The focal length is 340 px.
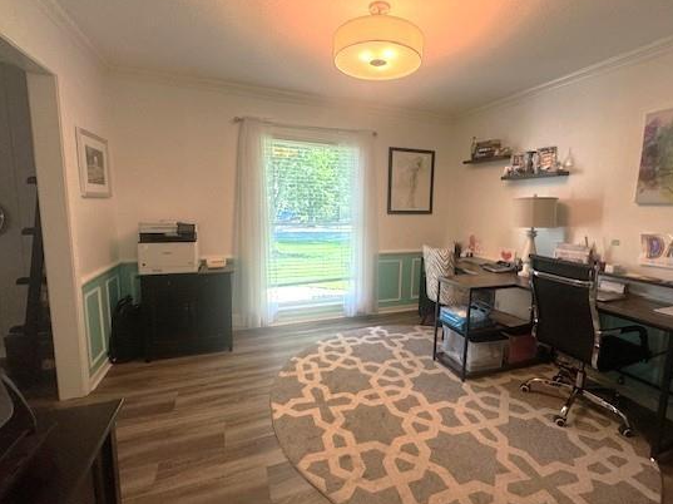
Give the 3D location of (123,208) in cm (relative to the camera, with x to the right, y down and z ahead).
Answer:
(-197, -41, 328)

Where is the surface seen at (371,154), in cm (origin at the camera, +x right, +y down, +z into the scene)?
(42, -113, 387)

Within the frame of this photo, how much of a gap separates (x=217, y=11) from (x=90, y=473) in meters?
2.36

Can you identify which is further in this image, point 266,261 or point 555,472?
point 266,261

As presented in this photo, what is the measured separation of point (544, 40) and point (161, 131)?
129 inches

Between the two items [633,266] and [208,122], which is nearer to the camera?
[633,266]

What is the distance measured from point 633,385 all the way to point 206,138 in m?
4.17

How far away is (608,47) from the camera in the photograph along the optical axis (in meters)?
2.25

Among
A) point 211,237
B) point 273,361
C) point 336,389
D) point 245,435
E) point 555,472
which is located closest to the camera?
point 555,472

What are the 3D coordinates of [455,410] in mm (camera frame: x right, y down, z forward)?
(806, 1060, 2229)

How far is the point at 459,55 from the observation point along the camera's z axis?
99.4 inches

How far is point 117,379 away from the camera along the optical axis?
107 inches

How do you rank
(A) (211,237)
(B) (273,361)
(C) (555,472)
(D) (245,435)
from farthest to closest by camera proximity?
1. (A) (211,237)
2. (B) (273,361)
3. (D) (245,435)
4. (C) (555,472)

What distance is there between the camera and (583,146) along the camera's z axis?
2.70 m

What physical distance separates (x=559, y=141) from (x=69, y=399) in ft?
14.3

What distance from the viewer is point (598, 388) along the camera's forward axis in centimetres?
235

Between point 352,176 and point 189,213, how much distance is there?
1773mm

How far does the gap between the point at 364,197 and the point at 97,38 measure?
2.62 meters

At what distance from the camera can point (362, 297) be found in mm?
4082

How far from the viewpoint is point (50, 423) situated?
3.38 ft

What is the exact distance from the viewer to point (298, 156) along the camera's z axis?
3.69 m

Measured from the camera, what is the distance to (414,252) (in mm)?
4319

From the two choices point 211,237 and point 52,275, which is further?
point 211,237
